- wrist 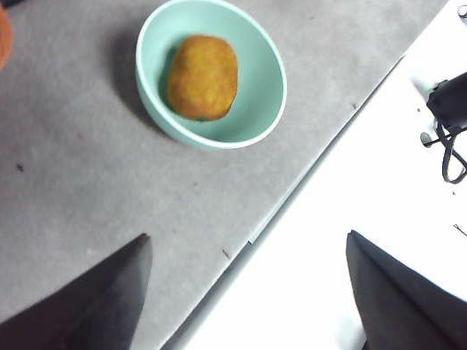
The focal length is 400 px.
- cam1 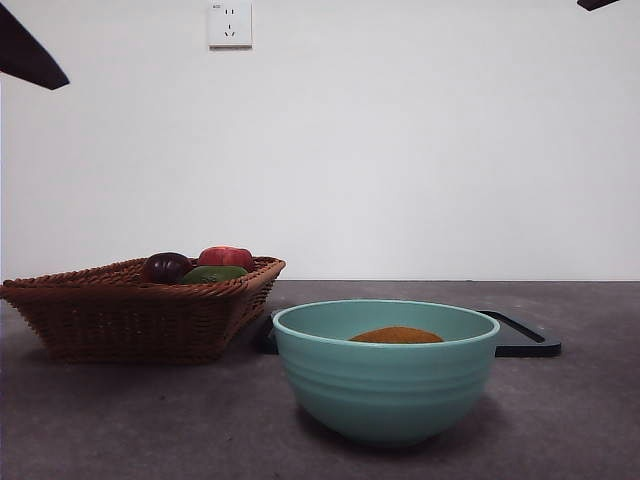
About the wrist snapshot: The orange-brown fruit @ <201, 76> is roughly 5.5 cm across.
